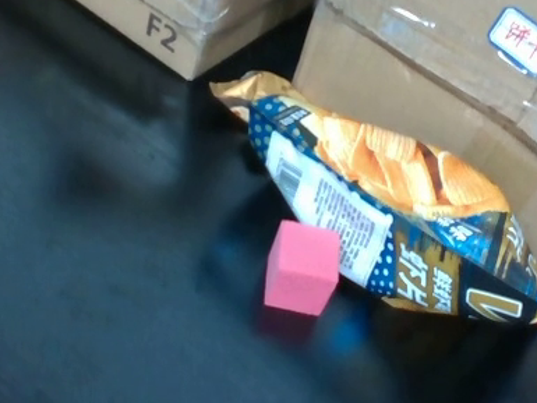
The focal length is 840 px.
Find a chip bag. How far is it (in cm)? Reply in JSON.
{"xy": [431, 236], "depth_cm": 46.1}
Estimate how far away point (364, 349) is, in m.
0.506
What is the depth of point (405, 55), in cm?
54.1
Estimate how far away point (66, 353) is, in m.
0.441
